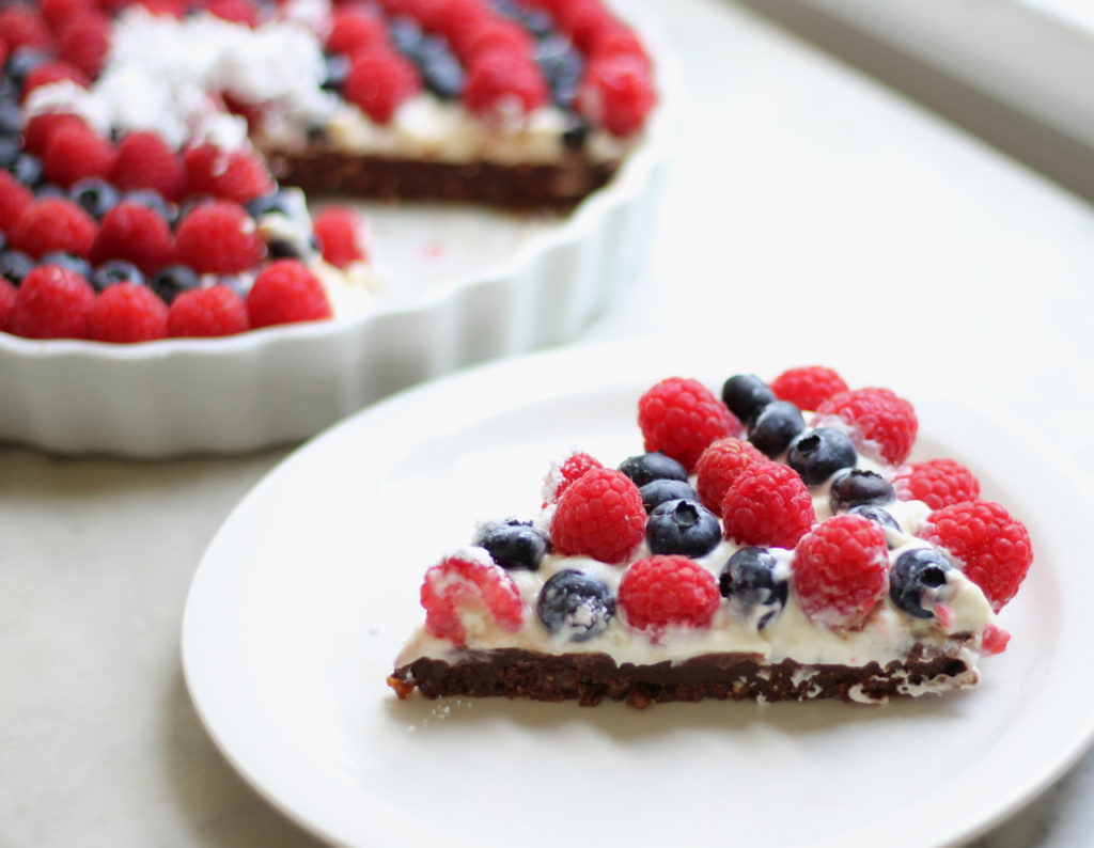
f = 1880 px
[request] Taking depth into account, what's the distance between the slice of tart at x=730, y=564 and the blueberry at x=576, y=606? (Unit: millimetres)
[reply] 31
[request] The slice of tart at x=730, y=564: less than 200 millimetres from camera?
[reply] No.
[request] What is the depth value of the blueberry at x=576, y=606? (Unit: millimetres)
[reply] 365
[request] How far back from the lens is the raspberry at x=840, y=570? (Unit: millimetres)
[reply] 357
[request] Estimate depth: the chocolate crust at x=676, y=678. (Unit: millimetres)
[reply] 373
[request] Pixel x=16, y=195 and pixel x=4, y=706: which one is nearer to the camera?
[reply] pixel x=4, y=706
[request] camera to pixel x=322, y=705 distance pls
(Unit: millimetres)
[reply] 369
[request] Compute the depth of pixel x=329, y=497 in camera coordinates. (Unit: millimetres)
[reply] 415
